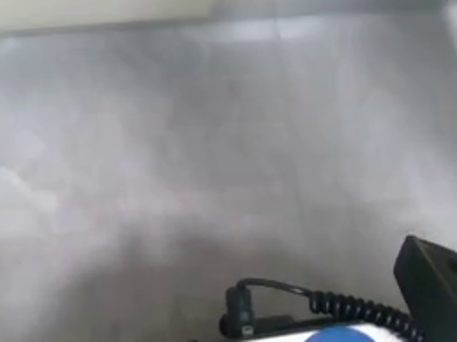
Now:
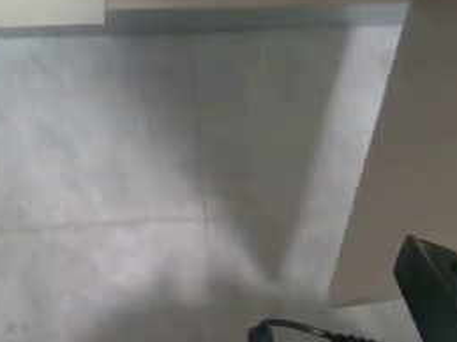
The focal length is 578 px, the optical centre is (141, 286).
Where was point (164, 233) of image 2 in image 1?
[262, 225]
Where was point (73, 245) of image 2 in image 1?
[172, 243]
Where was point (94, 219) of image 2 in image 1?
[191, 214]
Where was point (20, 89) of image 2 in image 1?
[107, 83]
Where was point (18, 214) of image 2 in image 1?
[115, 213]
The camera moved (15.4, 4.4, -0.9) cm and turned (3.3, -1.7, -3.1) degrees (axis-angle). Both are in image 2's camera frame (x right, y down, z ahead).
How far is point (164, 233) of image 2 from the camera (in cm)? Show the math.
Same point in image 1: (262, 225)
Lens distortion: small
Corrected for the turn = (262, 225) rotated by (-3.3, 1.7, 3.1) degrees = (282, 265)
Disparity in x = 282 - 164 = 118 px
Pixels from centre = 282 - 141 = 141 px
Depth = (focal length * move right - pixels from centre * move ahead) / disparity = (578 * 15.4 - 141 * (-0.9)) / 118 = (8901.2 - (-126.9)) / 118 = 9028.1 / 118 = 76.5 cm
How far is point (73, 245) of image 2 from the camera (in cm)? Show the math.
Same point in image 1: (172, 243)
Lens distortion: small
Corrected for the turn = (172, 243) rotated by (-3.3, 1.7, 3.1) degrees = (191, 279)
Disparity in x = 191 - 73 = 118 px
Pixels from centre = 191 - 141 = 50 px
Depth = (focal length * move right - pixels from centre * move ahead) / disparity = (578 * 15.4 - 50 * (-0.9)) / 118 = (8901.2 - (-45)) / 118 = 8946.2 / 118 = 75.8 cm
